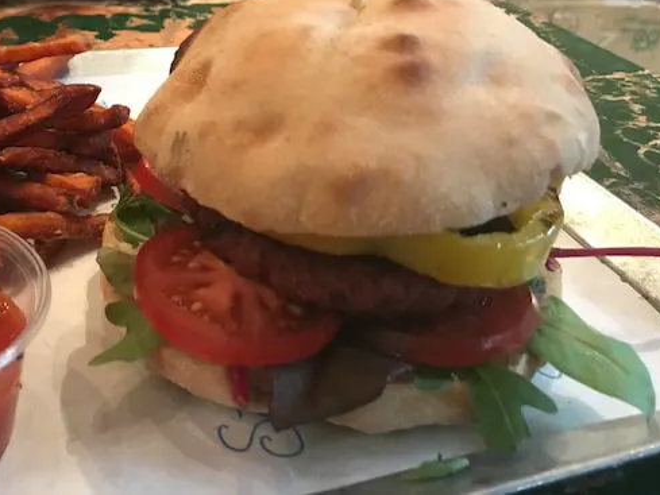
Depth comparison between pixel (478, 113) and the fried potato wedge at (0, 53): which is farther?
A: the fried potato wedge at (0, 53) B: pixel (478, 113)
A: the fried potato wedge at (0, 53)
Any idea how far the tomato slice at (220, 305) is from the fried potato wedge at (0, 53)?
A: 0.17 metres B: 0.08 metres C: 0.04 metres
A: 0.17 metres
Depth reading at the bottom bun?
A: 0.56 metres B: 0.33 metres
B: 0.33 metres
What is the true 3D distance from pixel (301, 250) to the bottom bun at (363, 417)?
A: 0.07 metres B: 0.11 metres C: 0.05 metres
C: 0.05 metres
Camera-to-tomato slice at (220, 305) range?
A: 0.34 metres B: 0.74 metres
A: 0.34 metres
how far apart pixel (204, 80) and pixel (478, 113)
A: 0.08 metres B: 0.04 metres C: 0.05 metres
A: 0.08 metres
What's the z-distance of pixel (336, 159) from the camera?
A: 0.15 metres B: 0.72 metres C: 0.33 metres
C: 0.33 metres
